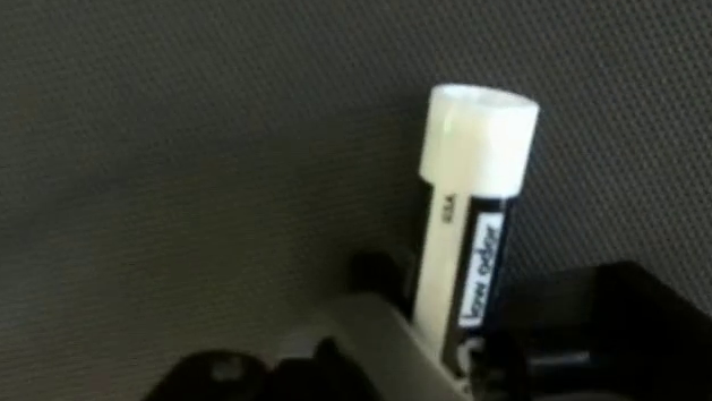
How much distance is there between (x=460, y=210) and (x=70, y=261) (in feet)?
0.255

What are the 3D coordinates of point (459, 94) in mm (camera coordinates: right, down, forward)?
(18, -18, 145)

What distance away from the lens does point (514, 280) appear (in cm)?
16.3

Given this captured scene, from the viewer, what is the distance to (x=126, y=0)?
148mm

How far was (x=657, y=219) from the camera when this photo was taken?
15.9 centimetres

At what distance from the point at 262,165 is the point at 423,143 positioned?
0.101ft

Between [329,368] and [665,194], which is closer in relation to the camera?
[329,368]

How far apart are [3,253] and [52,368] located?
0.026m

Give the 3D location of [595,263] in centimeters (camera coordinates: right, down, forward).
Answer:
(4.7, 1.2, 16.2)

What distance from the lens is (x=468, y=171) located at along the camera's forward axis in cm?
13.9

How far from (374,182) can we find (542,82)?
36mm

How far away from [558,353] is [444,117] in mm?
45

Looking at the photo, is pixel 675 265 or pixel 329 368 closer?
pixel 329 368

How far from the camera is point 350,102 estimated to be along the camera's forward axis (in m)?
0.153

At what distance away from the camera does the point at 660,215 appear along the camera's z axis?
0.159 meters

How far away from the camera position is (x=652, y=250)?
16.1 centimetres

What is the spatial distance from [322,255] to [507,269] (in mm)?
36

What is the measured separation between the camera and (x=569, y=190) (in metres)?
0.157

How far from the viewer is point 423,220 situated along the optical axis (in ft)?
0.484

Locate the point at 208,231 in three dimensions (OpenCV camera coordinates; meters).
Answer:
(-0.028, 0.006, 0.161)
